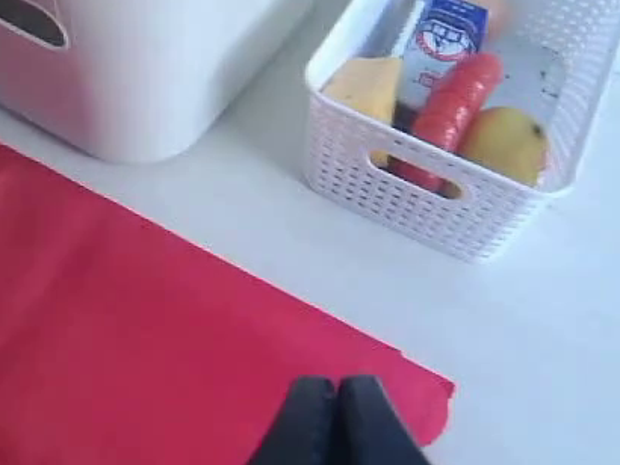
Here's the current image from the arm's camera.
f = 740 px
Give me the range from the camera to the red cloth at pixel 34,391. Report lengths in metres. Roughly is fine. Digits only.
0.36

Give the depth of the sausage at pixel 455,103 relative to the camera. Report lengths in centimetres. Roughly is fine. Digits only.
40

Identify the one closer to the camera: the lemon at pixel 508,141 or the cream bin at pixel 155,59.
cream bin

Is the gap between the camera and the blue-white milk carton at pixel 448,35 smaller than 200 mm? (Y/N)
N.

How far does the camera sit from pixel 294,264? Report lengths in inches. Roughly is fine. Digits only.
16

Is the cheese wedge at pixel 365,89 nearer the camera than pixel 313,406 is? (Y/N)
N.

